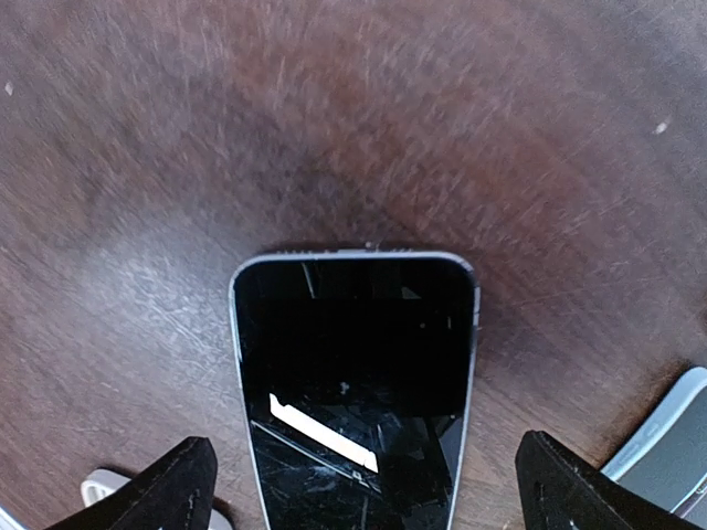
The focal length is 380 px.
the point at (328, 453) camera distance	113 millimeters.
the point at (642, 350) to the point at (220, 32) straight line	185 millimeters.
the point at (314, 321) depth (from camera)	104 millimeters.
the point at (325, 32) z distance from camera	94 millimeters.
Distance (the point at (341, 163), the point at (173, 200))	52 millimeters.
distance from camera to the point at (173, 200)	104 millimeters.
the point at (220, 32) z distance from camera	94 millimeters.
the point at (341, 163) distance from viewpoint	102 millimeters.
